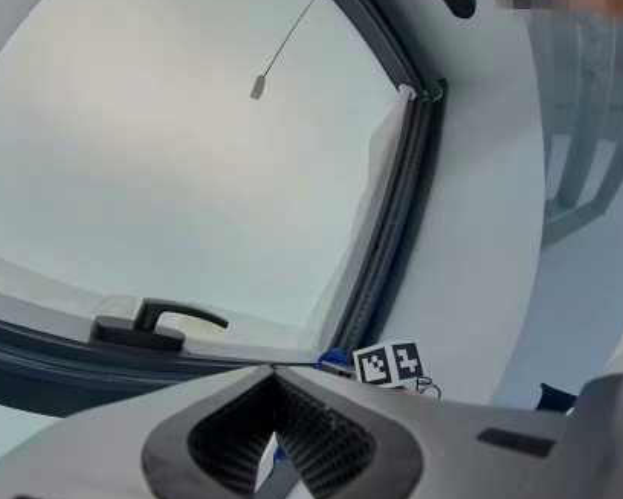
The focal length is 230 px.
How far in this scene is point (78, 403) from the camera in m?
0.144

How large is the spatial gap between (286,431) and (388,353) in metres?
0.262

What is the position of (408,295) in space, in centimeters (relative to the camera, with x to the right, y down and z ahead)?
(21.5, 10.0, 49.7)

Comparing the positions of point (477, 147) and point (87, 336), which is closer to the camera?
point (87, 336)

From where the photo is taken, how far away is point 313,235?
43.6cm

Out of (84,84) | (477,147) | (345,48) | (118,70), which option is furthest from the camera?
(477,147)

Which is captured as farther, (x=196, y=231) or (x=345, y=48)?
(x=345, y=48)

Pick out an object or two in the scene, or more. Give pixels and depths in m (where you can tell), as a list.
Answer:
- handle (150, 315): 0.230 m
- pale pane (122, 118): 0.190 m
- thin cord (290, 32)

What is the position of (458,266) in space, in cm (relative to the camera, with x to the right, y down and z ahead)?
(30.9, 3.4, 45.4)

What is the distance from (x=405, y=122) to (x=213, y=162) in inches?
20.59

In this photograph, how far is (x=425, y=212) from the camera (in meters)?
0.531

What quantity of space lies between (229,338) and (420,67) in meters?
0.744

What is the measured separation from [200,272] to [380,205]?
0.418 m

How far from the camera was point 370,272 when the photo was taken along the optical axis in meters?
0.502

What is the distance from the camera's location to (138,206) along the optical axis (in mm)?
225

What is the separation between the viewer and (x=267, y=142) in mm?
332

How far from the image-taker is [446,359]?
1.338ft

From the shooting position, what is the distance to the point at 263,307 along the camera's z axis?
0.388m
